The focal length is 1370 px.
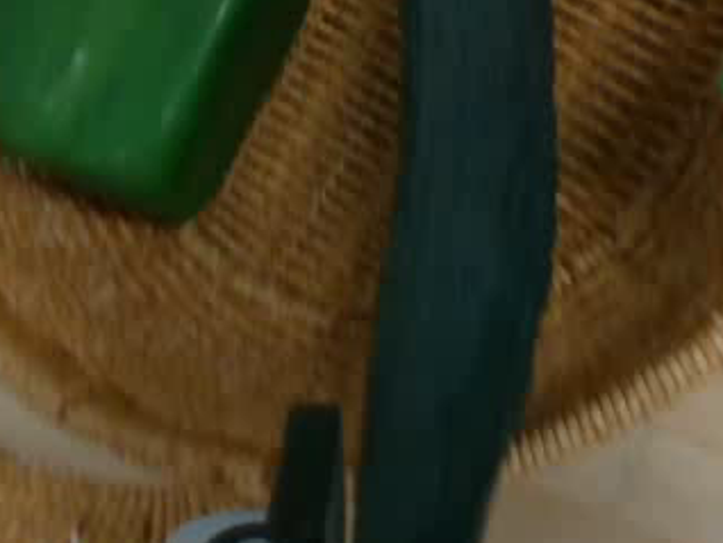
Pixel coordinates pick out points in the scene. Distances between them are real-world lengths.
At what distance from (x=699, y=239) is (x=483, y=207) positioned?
75 mm

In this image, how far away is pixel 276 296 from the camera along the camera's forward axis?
36.7 centimetres

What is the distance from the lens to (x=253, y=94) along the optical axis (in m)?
0.362

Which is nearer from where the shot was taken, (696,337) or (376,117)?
(696,337)

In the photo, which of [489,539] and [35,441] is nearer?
[35,441]

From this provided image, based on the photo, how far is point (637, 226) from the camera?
0.349m

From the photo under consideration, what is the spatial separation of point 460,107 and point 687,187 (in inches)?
3.18

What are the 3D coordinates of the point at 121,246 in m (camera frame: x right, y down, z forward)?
(-0.065, -0.007, 0.376)

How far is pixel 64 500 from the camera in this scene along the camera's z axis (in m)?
0.270

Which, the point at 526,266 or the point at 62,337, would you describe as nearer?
the point at 526,266

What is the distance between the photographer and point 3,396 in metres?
0.320

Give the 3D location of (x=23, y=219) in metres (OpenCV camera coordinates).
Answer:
(-0.088, -0.014, 0.366)

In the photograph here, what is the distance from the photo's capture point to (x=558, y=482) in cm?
34.2

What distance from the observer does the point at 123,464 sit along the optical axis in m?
0.306

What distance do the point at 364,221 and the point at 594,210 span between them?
0.061 m

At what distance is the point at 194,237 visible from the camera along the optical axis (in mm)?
376

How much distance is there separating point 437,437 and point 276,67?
5.35 inches

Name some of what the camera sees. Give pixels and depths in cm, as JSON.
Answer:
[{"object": "cucumber", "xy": [462, 194], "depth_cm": 29.1}, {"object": "basket", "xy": [646, 305], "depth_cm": 33.1}, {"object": "bell pepper", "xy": [144, 26], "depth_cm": 32.8}]
